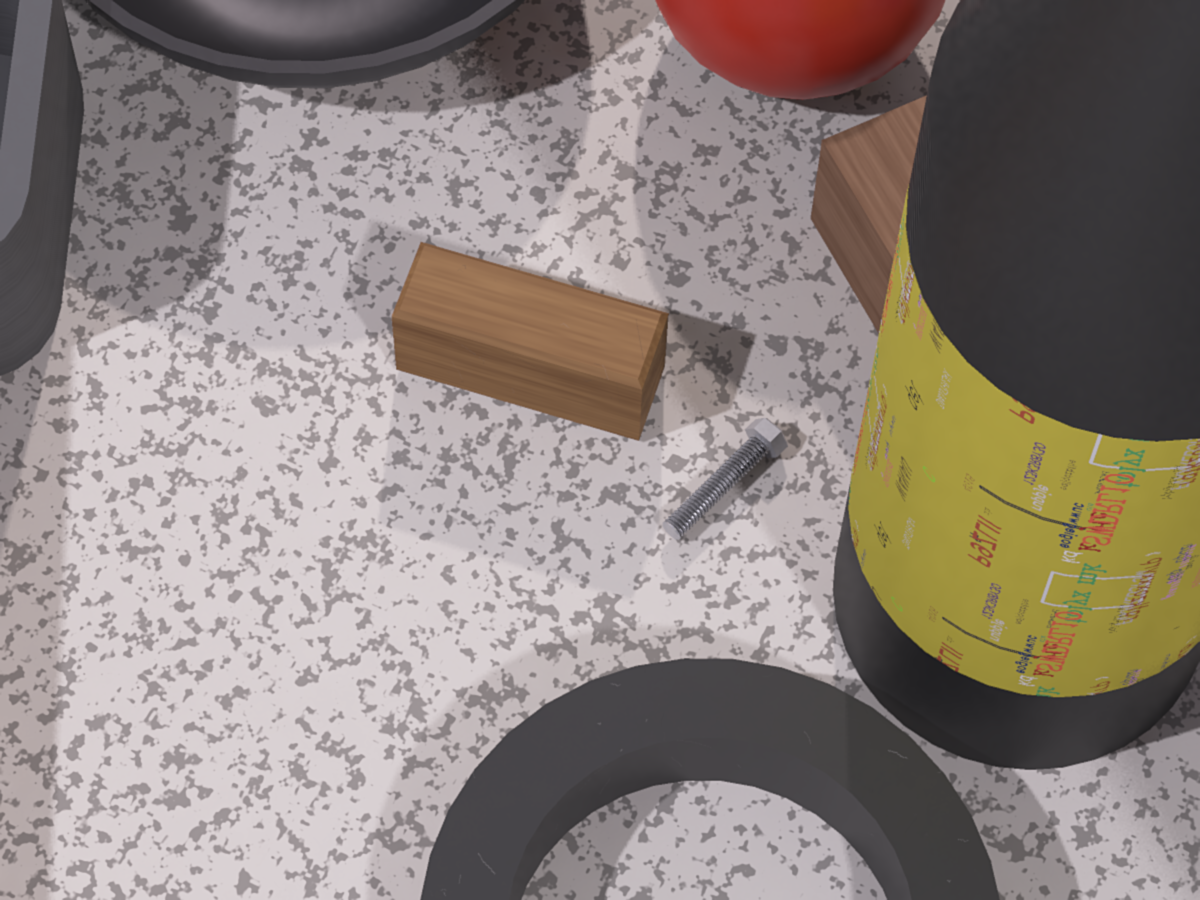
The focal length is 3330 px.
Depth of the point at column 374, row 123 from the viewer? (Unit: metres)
Around 0.717 metres.
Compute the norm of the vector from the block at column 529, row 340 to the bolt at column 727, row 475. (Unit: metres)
I get 0.049 metres.
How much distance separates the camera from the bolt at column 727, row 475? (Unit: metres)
It's about 0.676 metres away.
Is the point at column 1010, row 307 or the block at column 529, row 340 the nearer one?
The point at column 1010, row 307 is nearer the lens.
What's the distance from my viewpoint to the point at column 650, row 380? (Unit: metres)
Around 0.672 metres.
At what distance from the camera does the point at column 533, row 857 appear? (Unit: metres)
Close to 0.635 metres.
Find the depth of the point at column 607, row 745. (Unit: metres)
Close to 0.631 metres.
